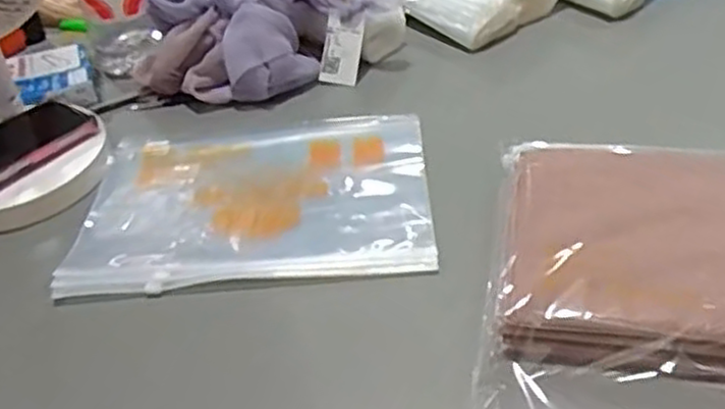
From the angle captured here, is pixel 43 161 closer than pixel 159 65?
Yes

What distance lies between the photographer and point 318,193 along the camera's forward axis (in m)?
0.665

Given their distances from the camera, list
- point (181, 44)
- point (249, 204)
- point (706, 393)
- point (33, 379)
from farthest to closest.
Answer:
point (181, 44), point (249, 204), point (33, 379), point (706, 393)

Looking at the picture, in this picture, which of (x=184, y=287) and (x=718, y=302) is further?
(x=184, y=287)

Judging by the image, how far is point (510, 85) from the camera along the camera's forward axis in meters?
0.786

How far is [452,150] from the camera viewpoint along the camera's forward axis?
0.698m

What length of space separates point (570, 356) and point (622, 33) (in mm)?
503

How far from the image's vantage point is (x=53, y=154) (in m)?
0.695

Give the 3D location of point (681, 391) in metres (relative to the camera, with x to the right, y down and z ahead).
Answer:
(0.195, 0.113, 0.463)

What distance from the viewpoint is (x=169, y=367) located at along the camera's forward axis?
55.6 centimetres

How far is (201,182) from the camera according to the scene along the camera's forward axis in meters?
0.692

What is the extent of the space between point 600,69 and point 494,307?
1.326 feet

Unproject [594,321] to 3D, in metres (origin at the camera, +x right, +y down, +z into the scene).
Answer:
(0.151, 0.075, 0.492)

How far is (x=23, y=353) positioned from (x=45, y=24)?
51.6cm

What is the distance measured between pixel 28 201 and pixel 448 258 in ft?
1.208

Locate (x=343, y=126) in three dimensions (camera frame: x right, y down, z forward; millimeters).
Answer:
(-18, -77, 737)

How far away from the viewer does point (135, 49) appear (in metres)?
0.874

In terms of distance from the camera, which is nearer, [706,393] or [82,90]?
[706,393]

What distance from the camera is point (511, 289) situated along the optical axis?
0.512m

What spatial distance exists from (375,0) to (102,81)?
314 mm

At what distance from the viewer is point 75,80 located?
2.623ft

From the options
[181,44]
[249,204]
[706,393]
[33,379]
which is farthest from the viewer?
[181,44]

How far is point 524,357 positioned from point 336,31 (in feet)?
1.436
